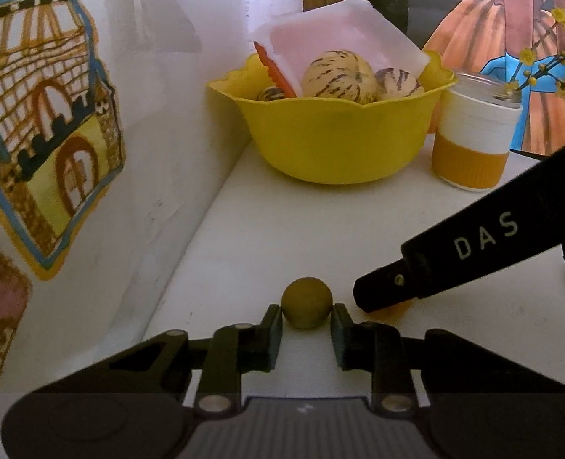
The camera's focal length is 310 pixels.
(1) Depth to the surface at <253, 378>, please. (Unit: cm) Just the number.
Solution: 14.4
(2) Depth to the yellow bowl at <333, 139>, please. (Unit: cm) Just the number.
Solution: 21.2
(3) Depth to the pink-white foam sheet at <346, 36>, please. (Unit: cm) Just the number.
Solution: 23.6
(4) Depth to the olive-green fruit at <306, 302>, please. (Unit: cm) Just the number.
Solution: 15.3
